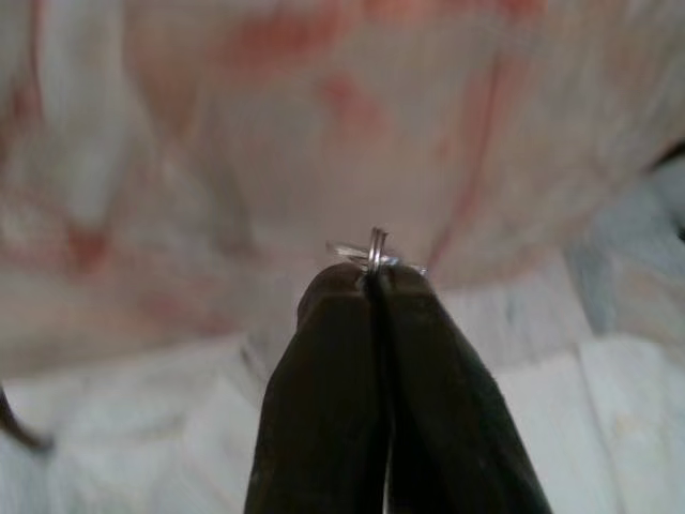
Q1. How far does the point at (576, 353) lie from the point of view of this shot in cm? Just the number.
A1. 74.5

Q2. Which object, the point at (436, 206) or the point at (81, 229), has more distance to the camera?
A2. point at (436, 206)

Q3. How far do you reckon the point at (409, 210) is from the point at (81, 229) in cm? Just the number.
A3. 19.1

Q4. between the point at (101, 100) and the point at (478, 87) which is further from camera
A4. point at (478, 87)

Q5. Depth estimate for the point at (409, 210), please. Give it in cm. Just the number.
A5. 28.8

Q6. How much distance separates the camera from the point at (134, 141) in cm? Just the number.
A6. 17.1

Q7. Let me check the distance from the point at (478, 87) to the point at (576, 353). Give it in cm. Just the number.
A7. 70.5

Q8. How far off is the point at (101, 100) from the point at (134, 141) in cm? Just the number.
A8. 2.3

